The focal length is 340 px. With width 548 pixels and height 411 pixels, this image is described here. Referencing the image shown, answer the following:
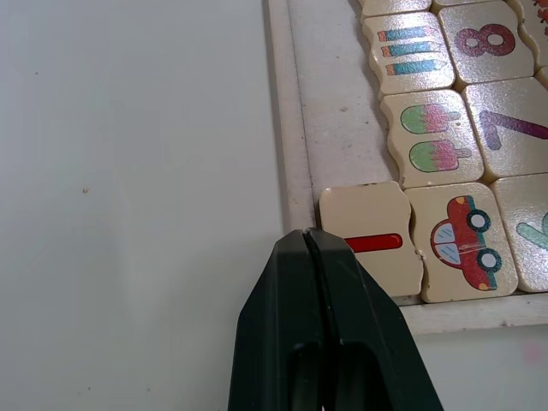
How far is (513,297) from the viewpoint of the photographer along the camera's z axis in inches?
3.82

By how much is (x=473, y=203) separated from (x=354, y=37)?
0.08m

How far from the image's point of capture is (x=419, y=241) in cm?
10.3

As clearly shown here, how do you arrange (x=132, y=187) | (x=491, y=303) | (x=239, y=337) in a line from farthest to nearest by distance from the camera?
(x=132, y=187) > (x=491, y=303) > (x=239, y=337)

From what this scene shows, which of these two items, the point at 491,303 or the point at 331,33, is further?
the point at 331,33

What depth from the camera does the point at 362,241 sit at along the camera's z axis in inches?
4.09

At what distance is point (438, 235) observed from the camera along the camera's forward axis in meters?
0.10

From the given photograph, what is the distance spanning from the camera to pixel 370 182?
112 millimetres

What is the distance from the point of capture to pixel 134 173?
0.12m

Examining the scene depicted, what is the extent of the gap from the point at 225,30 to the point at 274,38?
0.02 metres

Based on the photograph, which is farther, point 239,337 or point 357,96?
point 357,96

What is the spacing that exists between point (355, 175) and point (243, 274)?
0.162 ft

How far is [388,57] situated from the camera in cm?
12.4

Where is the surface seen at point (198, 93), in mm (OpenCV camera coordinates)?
(-30, -43, 131)

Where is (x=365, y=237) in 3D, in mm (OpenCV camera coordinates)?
(28, 10, 104)

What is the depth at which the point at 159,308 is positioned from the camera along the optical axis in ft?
0.35

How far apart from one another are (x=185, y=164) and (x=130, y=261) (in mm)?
38

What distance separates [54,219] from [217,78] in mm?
79

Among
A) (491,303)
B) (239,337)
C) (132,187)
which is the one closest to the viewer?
(239,337)

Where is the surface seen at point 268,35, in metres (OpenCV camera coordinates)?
(-0.003, -0.069, 0.137)

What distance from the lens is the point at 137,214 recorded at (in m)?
0.12

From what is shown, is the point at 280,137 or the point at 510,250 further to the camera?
the point at 280,137

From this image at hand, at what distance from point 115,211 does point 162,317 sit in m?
0.04
